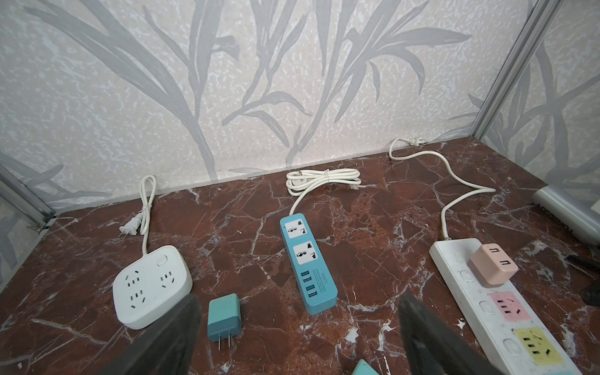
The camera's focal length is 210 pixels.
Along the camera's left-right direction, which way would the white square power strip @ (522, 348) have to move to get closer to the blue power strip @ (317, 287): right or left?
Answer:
Left
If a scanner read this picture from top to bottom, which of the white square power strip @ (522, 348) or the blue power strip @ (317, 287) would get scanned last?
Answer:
The white square power strip
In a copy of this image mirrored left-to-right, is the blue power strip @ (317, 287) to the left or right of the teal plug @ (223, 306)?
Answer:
Left
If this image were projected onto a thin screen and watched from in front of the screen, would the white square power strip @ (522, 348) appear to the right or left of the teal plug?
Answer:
Right
